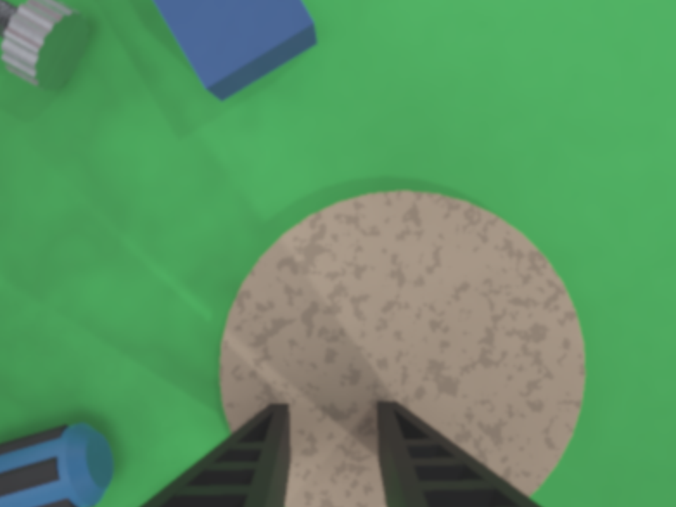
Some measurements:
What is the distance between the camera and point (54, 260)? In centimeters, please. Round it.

15

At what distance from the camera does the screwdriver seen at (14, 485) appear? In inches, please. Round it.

5

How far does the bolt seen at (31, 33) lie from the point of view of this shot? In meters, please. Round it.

0.13

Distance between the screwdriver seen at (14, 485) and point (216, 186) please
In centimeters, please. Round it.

8

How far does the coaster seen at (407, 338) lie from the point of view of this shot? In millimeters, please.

148

